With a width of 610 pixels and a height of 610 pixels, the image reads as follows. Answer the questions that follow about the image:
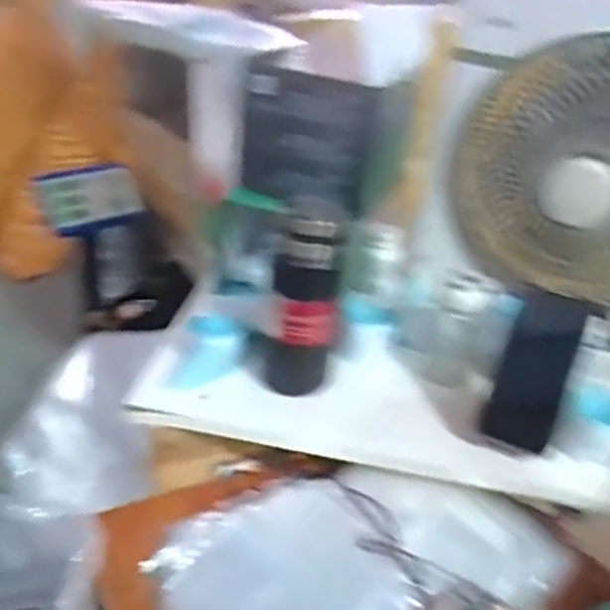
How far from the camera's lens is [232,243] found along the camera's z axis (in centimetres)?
80.2

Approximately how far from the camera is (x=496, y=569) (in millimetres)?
590

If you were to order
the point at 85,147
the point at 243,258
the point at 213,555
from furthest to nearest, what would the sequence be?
1. the point at 85,147
2. the point at 243,258
3. the point at 213,555

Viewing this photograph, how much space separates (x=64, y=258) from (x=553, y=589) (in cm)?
178.3

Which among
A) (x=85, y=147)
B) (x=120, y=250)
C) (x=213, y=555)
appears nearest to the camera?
(x=213, y=555)

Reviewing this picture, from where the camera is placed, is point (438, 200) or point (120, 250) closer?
point (438, 200)

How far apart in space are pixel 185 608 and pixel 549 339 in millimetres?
437

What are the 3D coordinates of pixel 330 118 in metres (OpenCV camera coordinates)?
(0.028, -0.205, 0.691)

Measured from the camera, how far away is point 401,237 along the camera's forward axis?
2.719 feet

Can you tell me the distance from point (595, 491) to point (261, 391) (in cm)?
36.2

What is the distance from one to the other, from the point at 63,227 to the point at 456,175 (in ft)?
3.303

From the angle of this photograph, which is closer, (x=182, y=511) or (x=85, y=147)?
(x=182, y=511)

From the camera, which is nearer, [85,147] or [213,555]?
[213,555]

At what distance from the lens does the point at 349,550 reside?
593 mm

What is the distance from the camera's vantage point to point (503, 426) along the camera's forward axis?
0.640 meters

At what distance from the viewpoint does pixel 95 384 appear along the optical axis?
116.2 cm

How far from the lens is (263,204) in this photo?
747 mm

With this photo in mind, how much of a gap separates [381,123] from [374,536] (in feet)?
1.405

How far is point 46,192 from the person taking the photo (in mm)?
1495

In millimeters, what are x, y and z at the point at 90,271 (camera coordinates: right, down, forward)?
(-663, -103, 1948)

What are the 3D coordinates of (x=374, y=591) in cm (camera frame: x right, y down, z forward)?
(6.3, 26.0, 57.0)

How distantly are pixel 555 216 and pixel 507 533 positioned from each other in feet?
1.188

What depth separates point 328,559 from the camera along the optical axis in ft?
1.933
